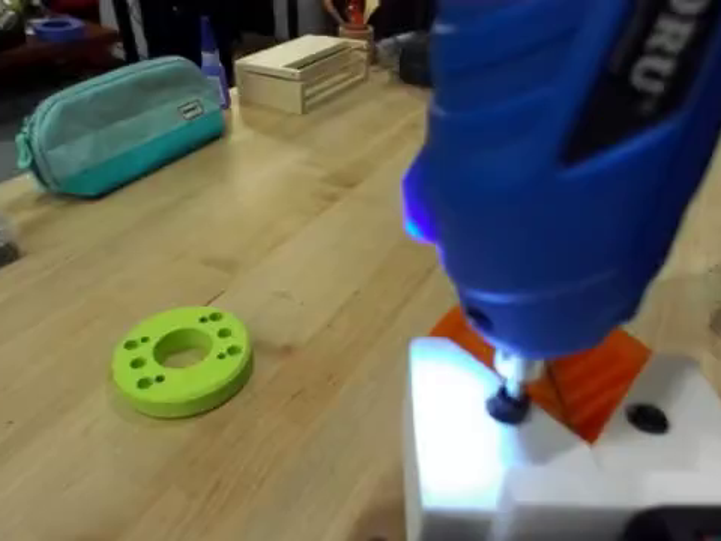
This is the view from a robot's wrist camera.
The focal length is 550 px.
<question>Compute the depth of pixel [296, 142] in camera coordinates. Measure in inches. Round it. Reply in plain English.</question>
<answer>Relative to the camera, pixel [296, 142] sits at a depth of 27 inches.</answer>
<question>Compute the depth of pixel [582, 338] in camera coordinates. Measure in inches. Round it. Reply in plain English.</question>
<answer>Relative to the camera, pixel [582, 338] sits at a depth of 5 inches.</answer>
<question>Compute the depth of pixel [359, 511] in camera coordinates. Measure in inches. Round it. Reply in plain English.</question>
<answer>Relative to the camera, pixel [359, 511] sits at a depth of 12 inches.</answer>
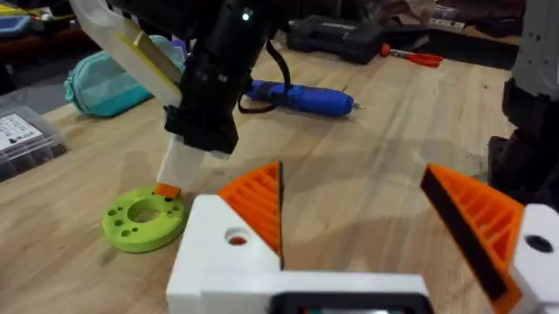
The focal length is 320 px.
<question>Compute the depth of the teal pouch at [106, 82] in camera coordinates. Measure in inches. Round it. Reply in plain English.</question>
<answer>Relative to the camera, the teal pouch at [106, 82] sits at a depth of 22 inches.</answer>
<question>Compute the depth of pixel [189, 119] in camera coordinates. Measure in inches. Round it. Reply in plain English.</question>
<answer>Relative to the camera, pixel [189, 119] sits at a depth of 11 inches.</answer>
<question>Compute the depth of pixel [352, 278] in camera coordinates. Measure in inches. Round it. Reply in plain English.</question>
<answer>Relative to the camera, pixel [352, 278] sits at a depth of 5 inches.</answer>
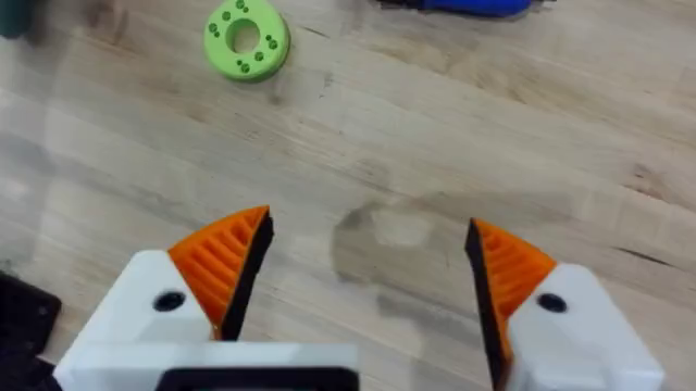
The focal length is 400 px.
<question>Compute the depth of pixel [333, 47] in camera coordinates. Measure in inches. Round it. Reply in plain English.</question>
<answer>Relative to the camera, pixel [333, 47] sits at a depth of 17 inches.</answer>
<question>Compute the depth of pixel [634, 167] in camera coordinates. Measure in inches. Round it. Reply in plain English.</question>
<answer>Relative to the camera, pixel [634, 167] sits at a depth of 15 inches.</answer>
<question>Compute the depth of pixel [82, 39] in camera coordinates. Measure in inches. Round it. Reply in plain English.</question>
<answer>Relative to the camera, pixel [82, 39] sits at a depth of 18 inches.</answer>
